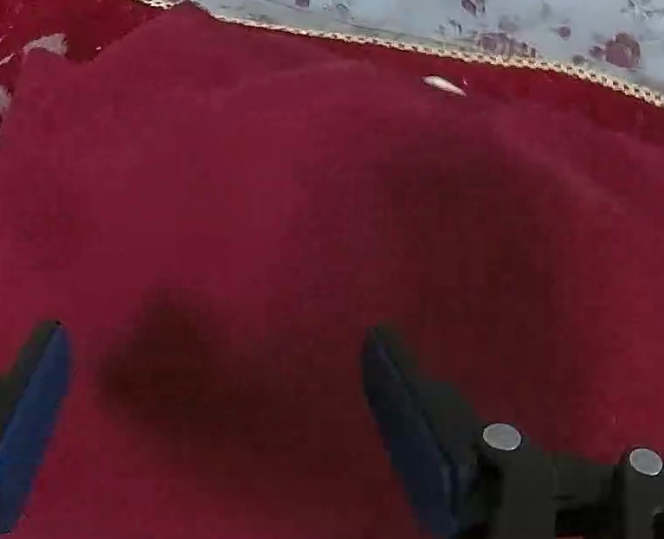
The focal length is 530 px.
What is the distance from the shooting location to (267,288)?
6.74 inches

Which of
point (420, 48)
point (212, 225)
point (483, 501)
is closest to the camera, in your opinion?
point (483, 501)

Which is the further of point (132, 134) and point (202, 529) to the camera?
point (132, 134)

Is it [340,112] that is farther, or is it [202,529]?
[340,112]

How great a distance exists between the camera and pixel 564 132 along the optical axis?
245 mm

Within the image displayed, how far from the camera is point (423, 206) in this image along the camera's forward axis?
0.190 metres

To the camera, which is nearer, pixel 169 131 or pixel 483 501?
pixel 483 501

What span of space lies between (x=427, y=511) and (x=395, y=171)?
0.133 metres

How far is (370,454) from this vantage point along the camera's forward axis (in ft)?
0.505

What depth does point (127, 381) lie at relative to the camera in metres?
0.156

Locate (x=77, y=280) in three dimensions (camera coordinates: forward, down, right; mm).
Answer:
(166, 6, -86)

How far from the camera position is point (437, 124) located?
8.19 inches

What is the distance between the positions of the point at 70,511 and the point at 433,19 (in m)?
0.298

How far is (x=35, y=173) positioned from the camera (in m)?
0.181

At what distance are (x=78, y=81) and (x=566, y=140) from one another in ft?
0.772

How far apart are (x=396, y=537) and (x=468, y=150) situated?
0.144 m

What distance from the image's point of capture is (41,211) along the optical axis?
175 mm

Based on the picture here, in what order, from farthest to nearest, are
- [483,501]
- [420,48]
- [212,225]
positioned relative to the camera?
[420,48]
[212,225]
[483,501]

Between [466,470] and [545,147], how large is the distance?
194mm

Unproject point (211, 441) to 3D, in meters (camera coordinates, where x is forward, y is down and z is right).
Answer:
(0.151, 0.053, -0.034)

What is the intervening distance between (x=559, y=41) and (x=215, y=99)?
20.9 cm

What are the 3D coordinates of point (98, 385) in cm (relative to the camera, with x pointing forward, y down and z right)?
(15.4, 3.9, -7.2)

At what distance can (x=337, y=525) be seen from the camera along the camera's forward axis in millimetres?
146
